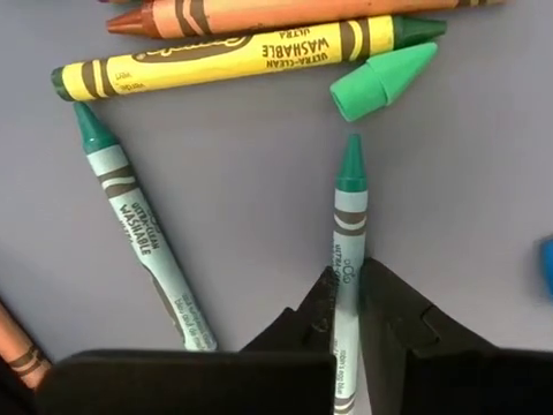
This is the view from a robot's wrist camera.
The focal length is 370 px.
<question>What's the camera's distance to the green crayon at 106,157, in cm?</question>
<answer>I'd say 10.2 cm.</answer>
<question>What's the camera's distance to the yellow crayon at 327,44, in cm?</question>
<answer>I'd say 8.3 cm.</answer>
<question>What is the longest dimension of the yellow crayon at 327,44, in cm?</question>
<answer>I'd say 9.5 cm.</answer>
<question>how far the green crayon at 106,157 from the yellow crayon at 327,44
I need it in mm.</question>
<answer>I'd say 66 mm.</answer>
